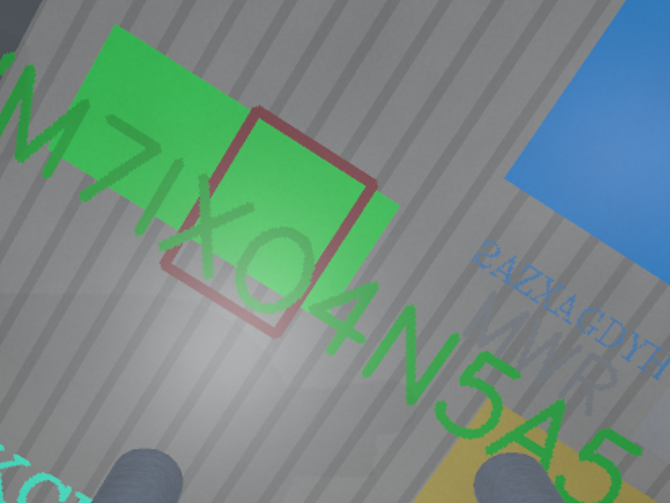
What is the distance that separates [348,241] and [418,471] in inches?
2.36

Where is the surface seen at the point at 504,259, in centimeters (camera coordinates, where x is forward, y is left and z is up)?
(14.8, -3.9, -0.2)

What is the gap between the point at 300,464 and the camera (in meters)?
0.16

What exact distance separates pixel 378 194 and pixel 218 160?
3.8cm

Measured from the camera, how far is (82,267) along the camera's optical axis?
0.492 feet

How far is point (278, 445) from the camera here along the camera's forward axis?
0.517ft

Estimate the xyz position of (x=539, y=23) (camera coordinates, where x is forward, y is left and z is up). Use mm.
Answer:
(139, -45, 50)

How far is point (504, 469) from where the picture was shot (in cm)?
11.1

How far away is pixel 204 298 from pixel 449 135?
0.07m

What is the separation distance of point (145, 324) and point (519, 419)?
0.09 metres

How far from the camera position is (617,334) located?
15.1 cm

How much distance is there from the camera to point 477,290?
150 mm

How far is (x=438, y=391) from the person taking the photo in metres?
0.15

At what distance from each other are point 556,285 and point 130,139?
105mm

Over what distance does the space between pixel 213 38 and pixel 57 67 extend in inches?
1.45

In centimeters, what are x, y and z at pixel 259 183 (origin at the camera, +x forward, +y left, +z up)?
(14.6, 1.8, 1.6)

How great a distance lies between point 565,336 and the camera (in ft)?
0.50

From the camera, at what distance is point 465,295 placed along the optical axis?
5.91 inches
